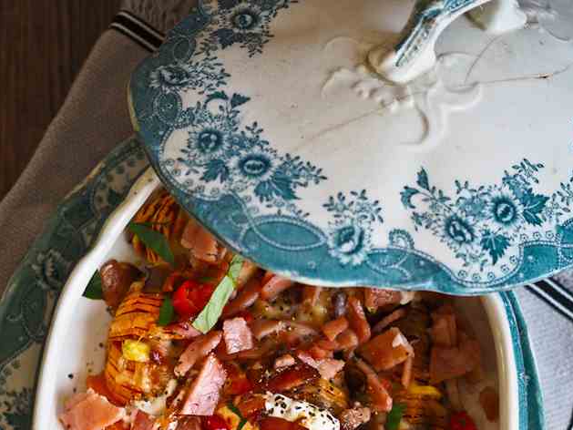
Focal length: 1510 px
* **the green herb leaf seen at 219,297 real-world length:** 37 mm
